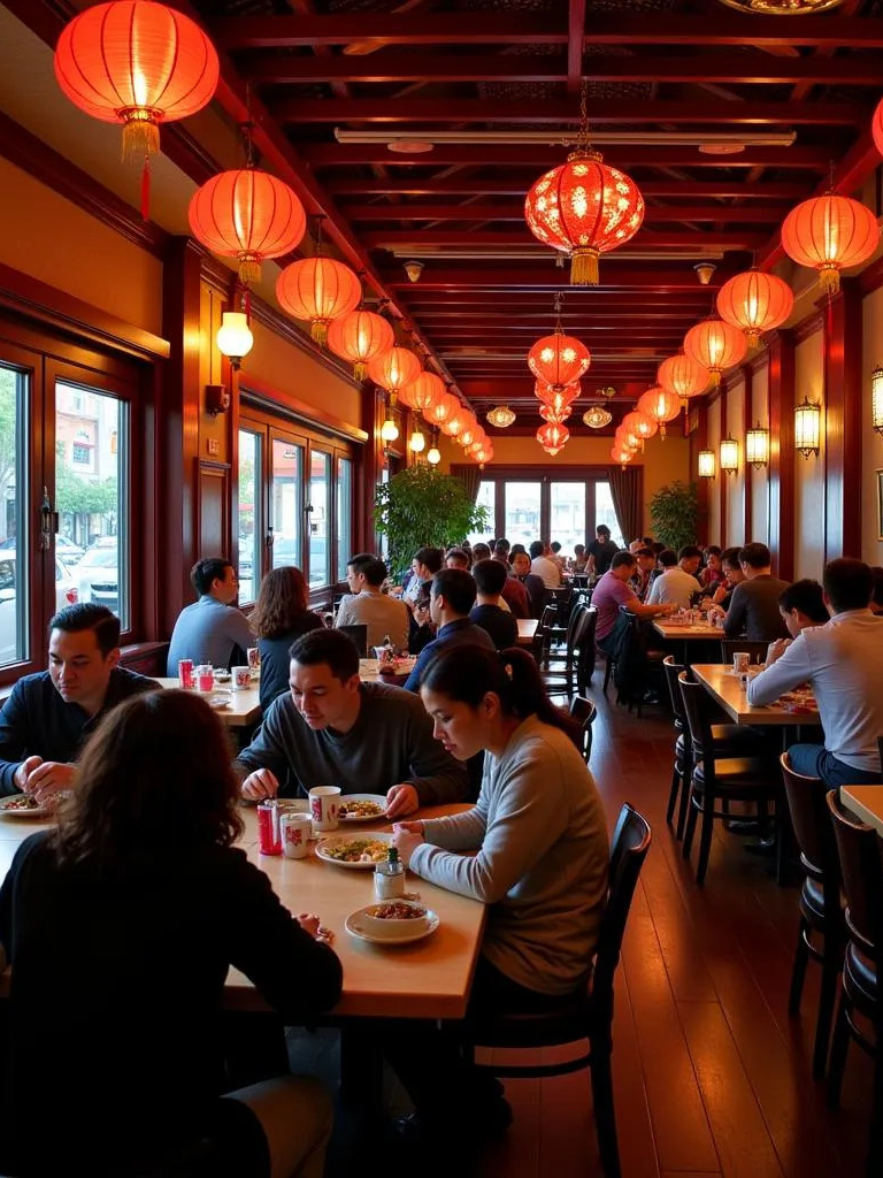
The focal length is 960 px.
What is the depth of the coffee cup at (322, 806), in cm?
251.2
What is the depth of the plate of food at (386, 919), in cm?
187.7
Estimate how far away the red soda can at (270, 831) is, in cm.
235.9
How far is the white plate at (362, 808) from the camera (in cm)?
268.6
